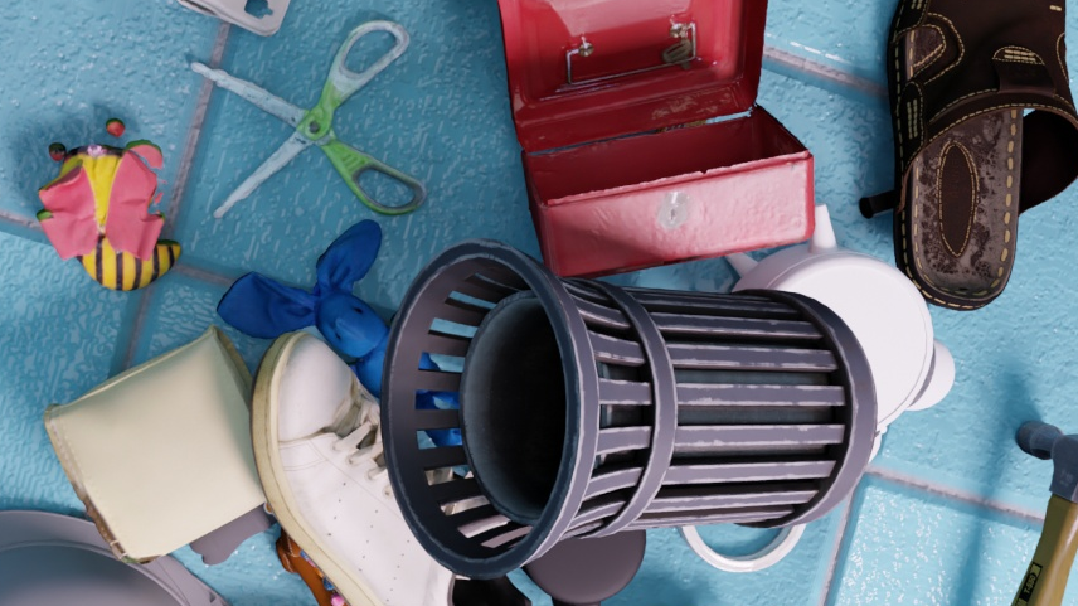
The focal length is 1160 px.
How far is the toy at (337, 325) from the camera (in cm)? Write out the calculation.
Edges: (362, 220), (449, 409)
True span ≈ 13.0 cm
Apparent span = √((449 - 362)² + (409 - 220)²) = 208 px
Depth = focal length × true span / apparent span = 1160 × 13.0 / 208 = 72.5 cm
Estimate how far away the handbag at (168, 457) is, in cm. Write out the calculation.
Edges: (65, 474), (252, 380)
True span ≈ 12.7 cm
Apparent span = √((252 - 65)² + (474 - 380)²) = 209 px
Depth = focal length × true span / apparent span = 1160 × 12.7 / 209 = 70.5 cm
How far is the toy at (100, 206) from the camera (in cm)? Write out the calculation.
Edges: (110, 145), (110, 289)
True span ≈ 8.9 cm
Apparent span = 289 - 145 = 144 px
Depth = focal length × true span / apparent span = 1160 × 8.9 / 144 = 71.7 cm
